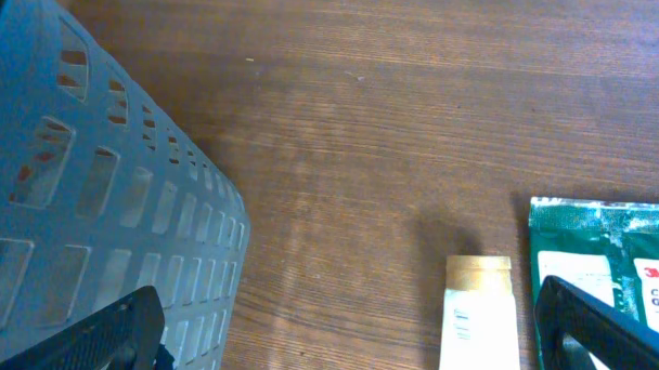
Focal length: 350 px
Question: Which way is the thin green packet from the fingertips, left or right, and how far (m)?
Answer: right 0.215 m

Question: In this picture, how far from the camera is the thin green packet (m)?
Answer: 0.279 m

